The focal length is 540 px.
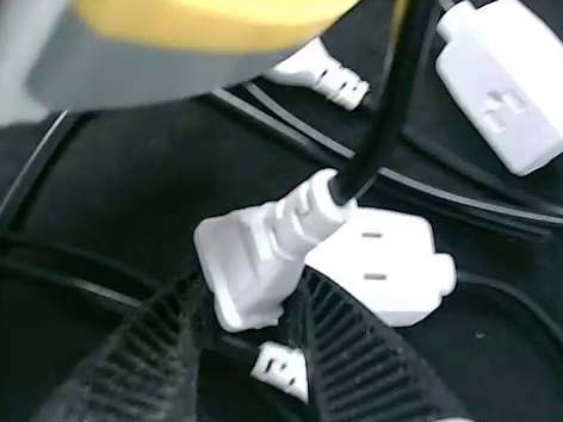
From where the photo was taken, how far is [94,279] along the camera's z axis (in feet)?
0.483

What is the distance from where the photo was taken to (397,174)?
0.533 feet

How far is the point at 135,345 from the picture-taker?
0.321 ft

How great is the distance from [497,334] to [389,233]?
49mm

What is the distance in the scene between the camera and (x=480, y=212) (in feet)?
0.535

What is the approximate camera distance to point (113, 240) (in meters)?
0.152

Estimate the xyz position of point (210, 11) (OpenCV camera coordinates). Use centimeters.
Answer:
(-0.9, -2.5, 6.7)

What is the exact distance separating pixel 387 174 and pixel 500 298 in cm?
5.1

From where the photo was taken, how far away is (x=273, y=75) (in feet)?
0.549

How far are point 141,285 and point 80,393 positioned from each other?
0.061 m

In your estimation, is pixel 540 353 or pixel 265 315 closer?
pixel 265 315

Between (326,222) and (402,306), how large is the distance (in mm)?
52

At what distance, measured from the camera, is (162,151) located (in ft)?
0.530

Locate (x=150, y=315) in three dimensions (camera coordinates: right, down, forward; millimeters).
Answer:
(-25, 20, 105)

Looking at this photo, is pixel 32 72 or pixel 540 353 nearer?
pixel 32 72

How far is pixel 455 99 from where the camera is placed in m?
0.180

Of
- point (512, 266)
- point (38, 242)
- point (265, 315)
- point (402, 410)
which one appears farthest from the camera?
point (512, 266)

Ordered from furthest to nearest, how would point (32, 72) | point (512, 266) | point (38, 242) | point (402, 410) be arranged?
point (512, 266), point (38, 242), point (402, 410), point (32, 72)

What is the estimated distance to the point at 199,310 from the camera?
109mm

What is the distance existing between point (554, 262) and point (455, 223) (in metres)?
0.033

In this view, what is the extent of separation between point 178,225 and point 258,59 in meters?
0.084

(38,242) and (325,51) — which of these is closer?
(38,242)

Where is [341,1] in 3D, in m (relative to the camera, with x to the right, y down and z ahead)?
(0.011, -0.039, 0.101)
